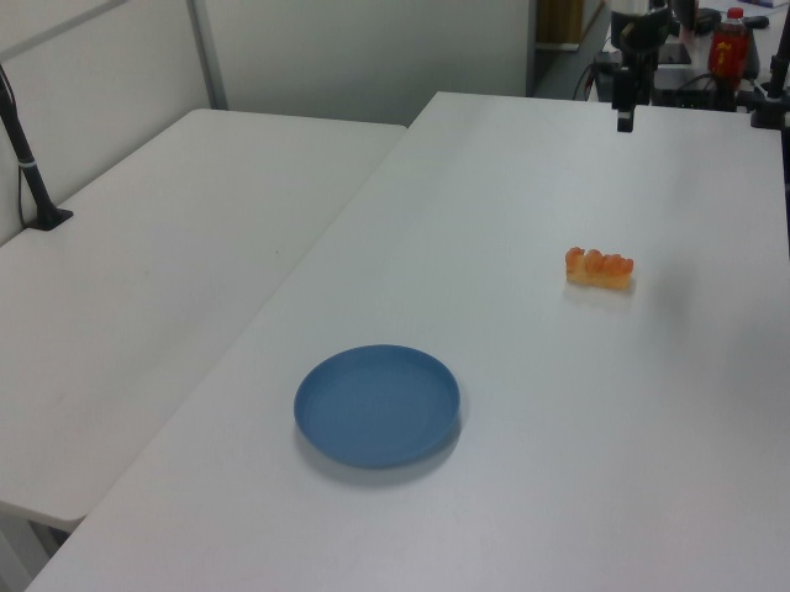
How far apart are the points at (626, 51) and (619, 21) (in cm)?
4.1
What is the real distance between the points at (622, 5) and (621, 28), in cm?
3.5
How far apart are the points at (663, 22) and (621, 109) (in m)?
0.123
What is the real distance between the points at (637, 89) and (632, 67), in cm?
3.3
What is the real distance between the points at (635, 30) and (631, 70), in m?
0.054
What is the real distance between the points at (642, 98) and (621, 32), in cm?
15.3
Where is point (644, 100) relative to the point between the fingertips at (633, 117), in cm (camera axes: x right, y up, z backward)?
2.4, 3.2, -2.1
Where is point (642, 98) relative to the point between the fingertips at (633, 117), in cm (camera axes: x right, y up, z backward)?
2.0, 3.5, -2.0
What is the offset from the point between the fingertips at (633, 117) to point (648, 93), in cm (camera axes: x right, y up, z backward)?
2.6, 4.0, -1.1
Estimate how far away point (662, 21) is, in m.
1.017
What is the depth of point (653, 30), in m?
1.018
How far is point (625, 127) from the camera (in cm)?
109.3
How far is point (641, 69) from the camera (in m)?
1.064
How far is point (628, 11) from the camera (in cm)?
100.2
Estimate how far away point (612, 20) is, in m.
1.043
